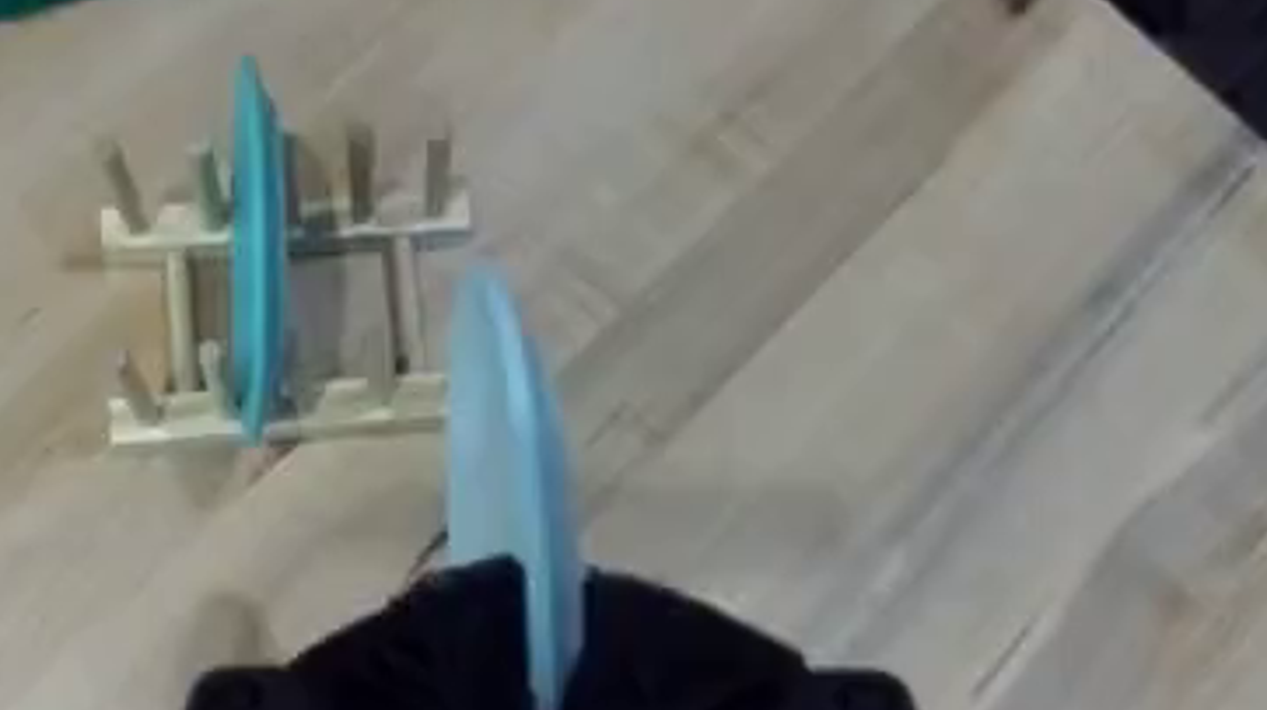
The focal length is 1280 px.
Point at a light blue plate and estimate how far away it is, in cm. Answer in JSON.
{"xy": [260, 148], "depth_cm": 33.9}
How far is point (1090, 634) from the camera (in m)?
0.458
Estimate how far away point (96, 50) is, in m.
0.465
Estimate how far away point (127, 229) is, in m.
0.432
